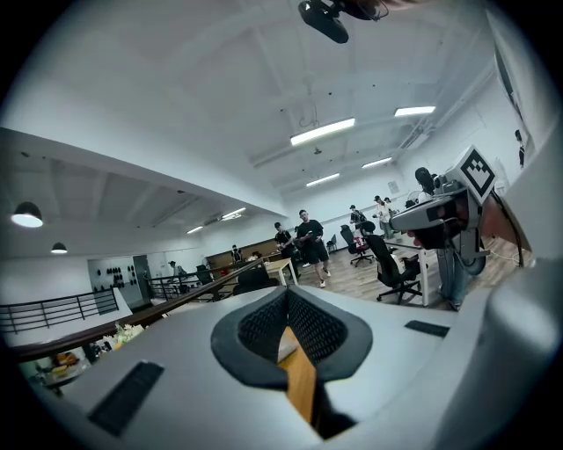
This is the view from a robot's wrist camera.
Can you tell how far pixel (332, 154) is from the camera? Measure in metres.
4.17
Is pixel (286, 177) farther from the camera than pixel (279, 120), or is it the other way around?
pixel (286, 177)
From the camera's point of view, is pixel (266, 234) or pixel (281, 123) farther away?
pixel (266, 234)
Is it pixel (238, 188) or pixel (369, 191) that's closer to the camera?
pixel (238, 188)
Tell me the distance between pixel (266, 234) and pixel (281, 123). Measure in metres.
4.35
